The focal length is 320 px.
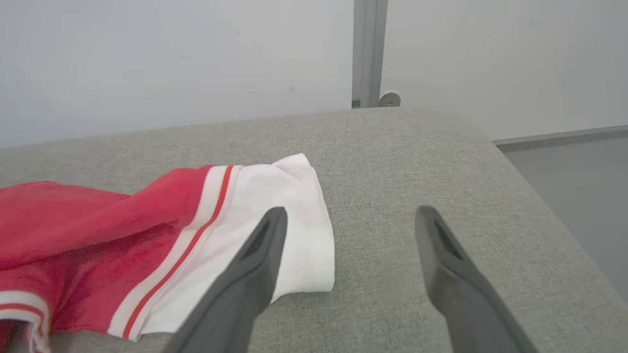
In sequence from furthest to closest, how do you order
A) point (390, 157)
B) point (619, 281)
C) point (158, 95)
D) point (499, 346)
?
point (619, 281), point (158, 95), point (390, 157), point (499, 346)

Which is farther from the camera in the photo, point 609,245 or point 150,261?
point 609,245

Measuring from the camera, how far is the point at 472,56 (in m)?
0.575

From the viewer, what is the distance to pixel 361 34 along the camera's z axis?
512 millimetres

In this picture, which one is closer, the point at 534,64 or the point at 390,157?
the point at 390,157

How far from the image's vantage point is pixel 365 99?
60.7 centimetres

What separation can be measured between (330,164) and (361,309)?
139mm

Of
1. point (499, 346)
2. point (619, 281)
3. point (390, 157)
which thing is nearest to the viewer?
point (499, 346)

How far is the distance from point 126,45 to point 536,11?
2.228ft

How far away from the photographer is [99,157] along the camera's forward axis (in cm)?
32.8

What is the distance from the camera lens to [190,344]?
6.6 cm

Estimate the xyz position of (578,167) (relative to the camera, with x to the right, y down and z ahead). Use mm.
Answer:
(724, -23, 792)

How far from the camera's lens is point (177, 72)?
0.469 meters

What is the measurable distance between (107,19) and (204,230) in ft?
1.136

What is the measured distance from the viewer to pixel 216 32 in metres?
0.438

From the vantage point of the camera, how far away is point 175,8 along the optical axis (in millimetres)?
409

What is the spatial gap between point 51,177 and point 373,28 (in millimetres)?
467

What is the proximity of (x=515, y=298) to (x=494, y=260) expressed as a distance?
0.098 feet

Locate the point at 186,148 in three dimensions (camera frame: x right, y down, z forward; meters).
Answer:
(-0.129, -0.028, 0.330)

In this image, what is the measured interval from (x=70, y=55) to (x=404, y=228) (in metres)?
0.479

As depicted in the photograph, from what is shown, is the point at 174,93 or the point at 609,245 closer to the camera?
the point at 174,93

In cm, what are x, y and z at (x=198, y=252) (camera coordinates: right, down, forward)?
(-7.9, 5.2, 22.8)

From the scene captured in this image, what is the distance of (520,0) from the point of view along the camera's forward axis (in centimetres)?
50.7
